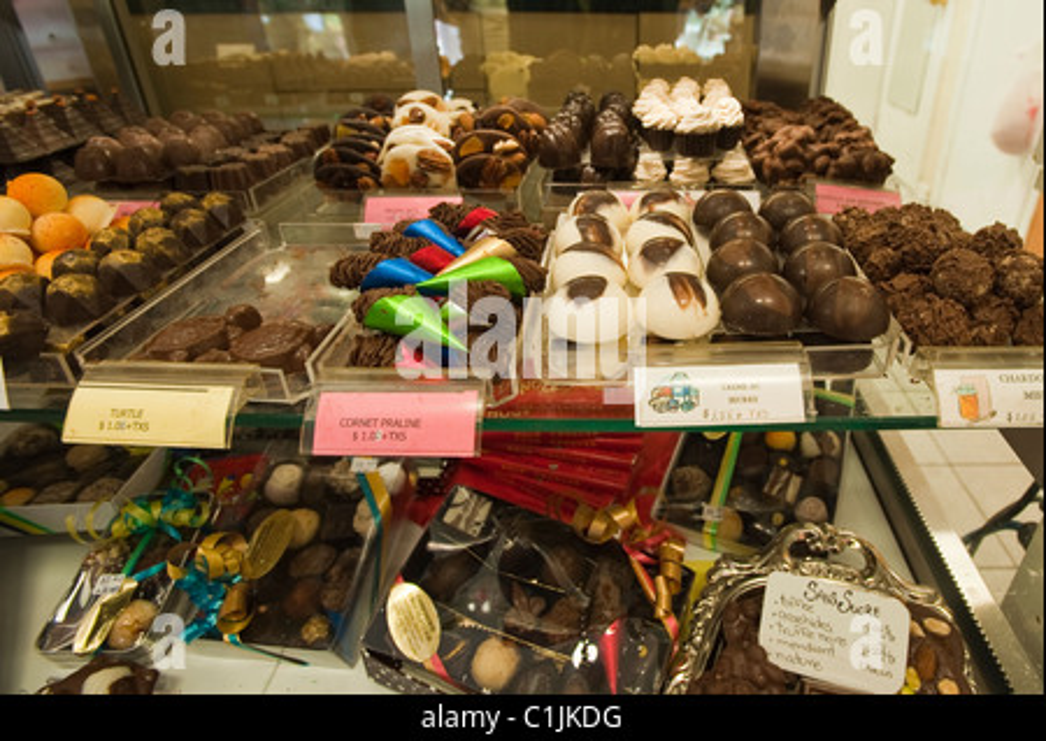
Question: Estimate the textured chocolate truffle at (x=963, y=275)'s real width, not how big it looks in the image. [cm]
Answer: The physical width of the textured chocolate truffle at (x=963, y=275) comes out to 3.5 centimetres.

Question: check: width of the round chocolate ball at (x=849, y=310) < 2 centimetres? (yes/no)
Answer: no

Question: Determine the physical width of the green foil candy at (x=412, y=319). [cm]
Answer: The width of the green foil candy at (x=412, y=319) is 2.3 centimetres.

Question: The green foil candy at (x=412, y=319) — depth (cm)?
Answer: The depth of the green foil candy at (x=412, y=319) is 49.9 centimetres.

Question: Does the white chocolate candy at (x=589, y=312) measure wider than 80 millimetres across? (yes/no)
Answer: no

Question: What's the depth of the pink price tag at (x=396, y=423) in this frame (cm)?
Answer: The depth of the pink price tag at (x=396, y=423) is 46.2 centimetres.

